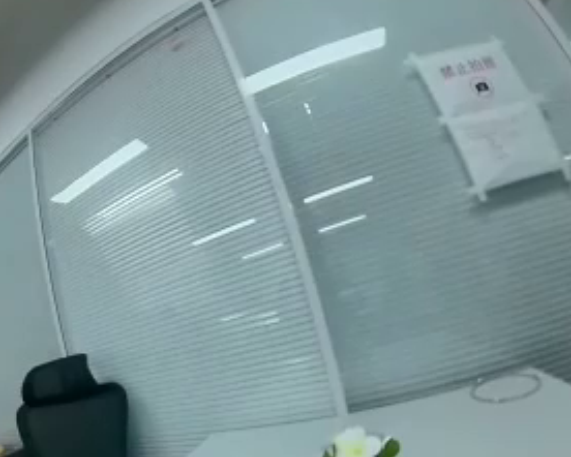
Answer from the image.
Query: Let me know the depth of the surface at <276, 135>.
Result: ~103.9 centimetres.
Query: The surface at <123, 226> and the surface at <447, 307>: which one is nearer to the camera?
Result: The surface at <447, 307>.
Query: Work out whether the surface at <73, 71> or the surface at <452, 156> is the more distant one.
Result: The surface at <73, 71>.
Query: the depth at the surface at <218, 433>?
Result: ~84.7 centimetres.
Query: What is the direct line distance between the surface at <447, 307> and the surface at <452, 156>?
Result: ~42.6 centimetres.
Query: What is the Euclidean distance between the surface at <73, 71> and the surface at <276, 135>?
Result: ~118.4 centimetres.
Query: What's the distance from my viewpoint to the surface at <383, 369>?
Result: ~82.1 centimetres.
